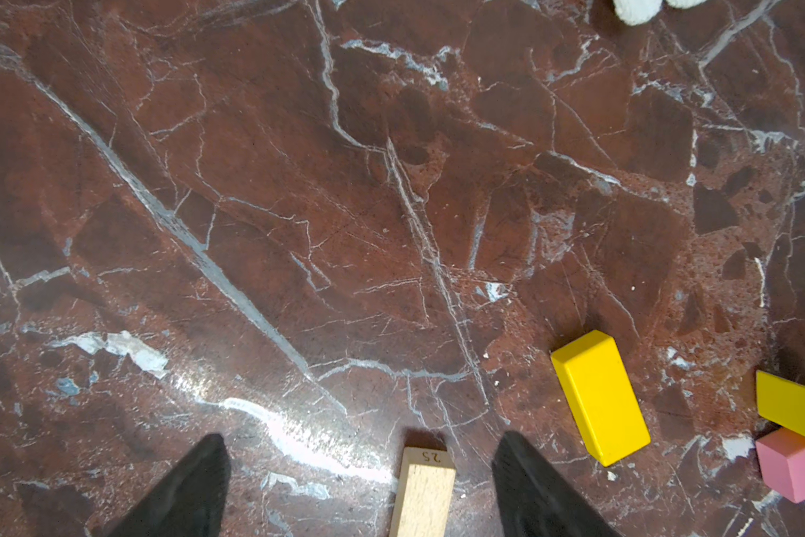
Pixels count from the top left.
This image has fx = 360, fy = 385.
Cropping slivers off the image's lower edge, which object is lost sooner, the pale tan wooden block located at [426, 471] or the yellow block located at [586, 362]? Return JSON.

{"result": "the pale tan wooden block"}

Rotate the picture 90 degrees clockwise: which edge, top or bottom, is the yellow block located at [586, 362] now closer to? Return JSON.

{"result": "bottom"}

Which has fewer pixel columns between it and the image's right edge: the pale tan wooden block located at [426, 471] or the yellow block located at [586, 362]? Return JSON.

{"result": "the yellow block"}

